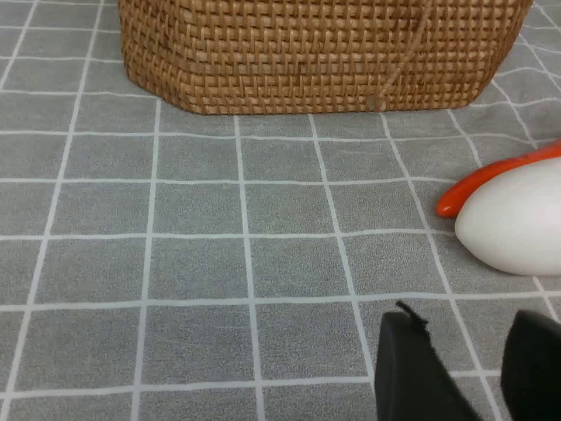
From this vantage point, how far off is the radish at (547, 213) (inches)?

Approx. 9.5 inches

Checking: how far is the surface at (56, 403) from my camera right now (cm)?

Approx. 19.7 centimetres

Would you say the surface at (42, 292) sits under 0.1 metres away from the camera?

No

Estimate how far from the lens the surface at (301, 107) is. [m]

Approx. 0.337 metres

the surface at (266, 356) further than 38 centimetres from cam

No

